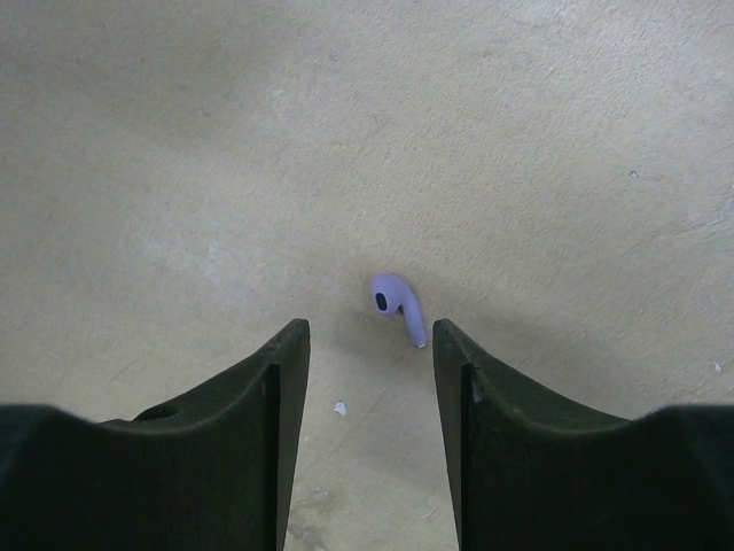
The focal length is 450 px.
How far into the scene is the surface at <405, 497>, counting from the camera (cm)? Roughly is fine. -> The surface at <405, 497> appears at a camera distance of 19 cm.
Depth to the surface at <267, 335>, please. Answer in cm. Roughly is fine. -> The depth of the surface at <267, 335> is 18 cm.
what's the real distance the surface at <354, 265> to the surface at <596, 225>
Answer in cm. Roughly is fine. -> A straight line from the surface at <354, 265> to the surface at <596, 225> would be 9 cm long.
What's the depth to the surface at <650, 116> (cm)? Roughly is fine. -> Measured from the camera, the surface at <650, 116> is 15 cm away.
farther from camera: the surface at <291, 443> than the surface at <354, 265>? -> no
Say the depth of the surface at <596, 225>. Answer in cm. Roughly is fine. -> The range from the camera to the surface at <596, 225> is 16 cm.
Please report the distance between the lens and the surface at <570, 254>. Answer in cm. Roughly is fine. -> The surface at <570, 254> sits 16 cm from the camera.
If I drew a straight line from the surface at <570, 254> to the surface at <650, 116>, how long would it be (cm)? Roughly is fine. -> A straight line from the surface at <570, 254> to the surface at <650, 116> would be 5 cm long.
